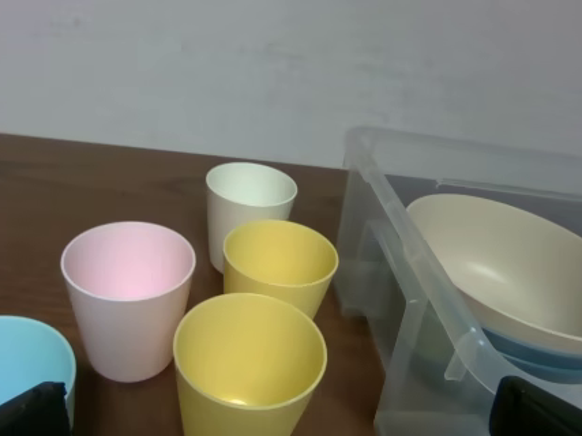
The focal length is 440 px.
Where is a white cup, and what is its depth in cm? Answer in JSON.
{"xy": [251, 190], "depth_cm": 39.0}
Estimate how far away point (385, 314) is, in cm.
33.1
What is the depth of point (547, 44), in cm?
55.5
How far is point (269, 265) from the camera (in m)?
0.323
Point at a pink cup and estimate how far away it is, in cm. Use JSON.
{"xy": [127, 260], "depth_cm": 29.4}
